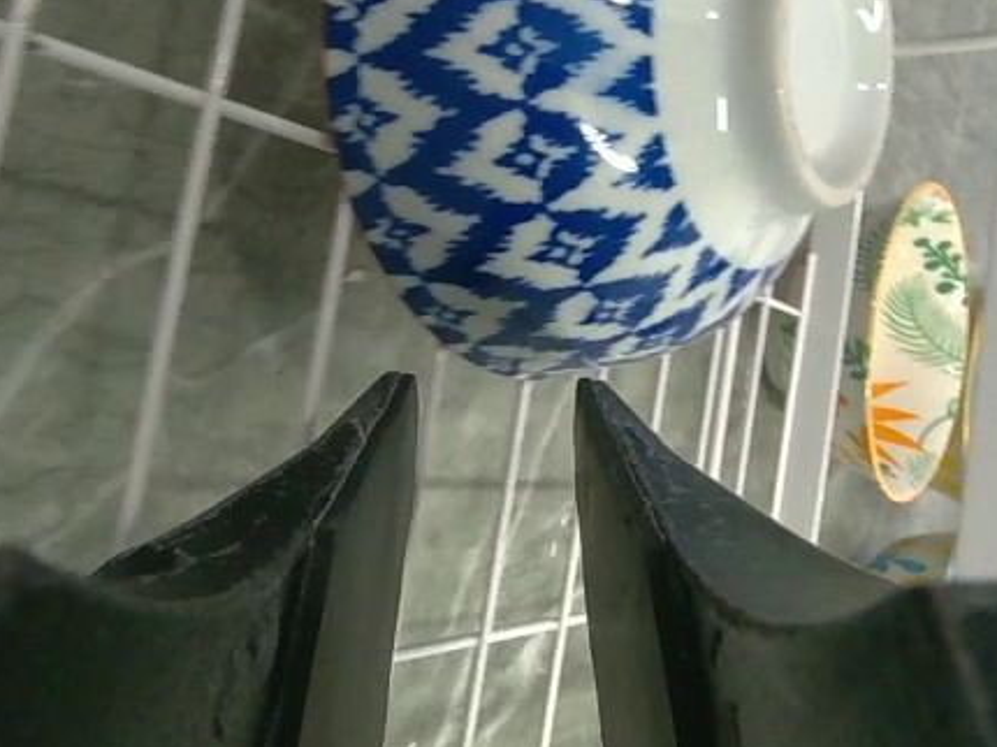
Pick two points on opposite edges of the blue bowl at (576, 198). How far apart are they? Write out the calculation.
Real size ~ 9.5 cm
Edge pixels: (327, 74), (888, 60)
Size in the image = sqrt((888 - 327)**2 + (74 - 60)**2) = 561 px
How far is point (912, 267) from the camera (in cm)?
38.8
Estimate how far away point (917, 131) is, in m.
0.495
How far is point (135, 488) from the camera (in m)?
0.168
